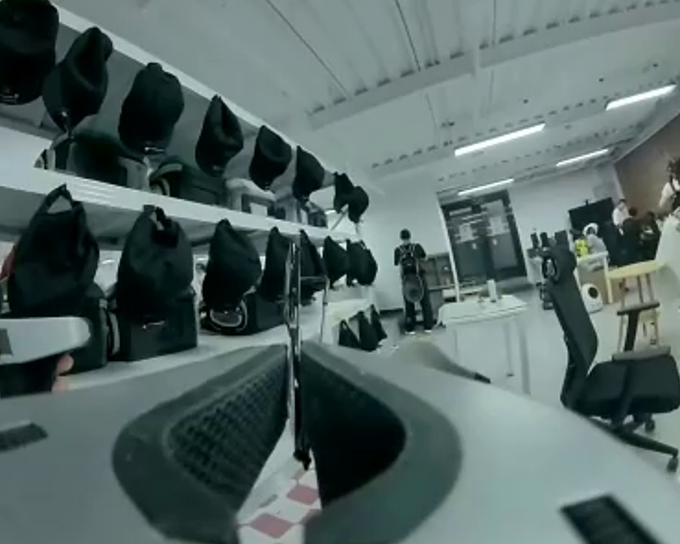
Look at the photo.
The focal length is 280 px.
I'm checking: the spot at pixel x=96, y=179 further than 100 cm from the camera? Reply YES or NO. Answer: NO
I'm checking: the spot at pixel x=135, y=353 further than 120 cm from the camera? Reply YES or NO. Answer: NO
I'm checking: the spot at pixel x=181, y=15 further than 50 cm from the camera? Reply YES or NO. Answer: YES
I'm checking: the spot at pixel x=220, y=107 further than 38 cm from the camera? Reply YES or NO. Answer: YES
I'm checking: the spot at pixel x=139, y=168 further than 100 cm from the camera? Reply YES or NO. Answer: NO
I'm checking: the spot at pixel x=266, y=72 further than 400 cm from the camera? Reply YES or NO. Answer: NO
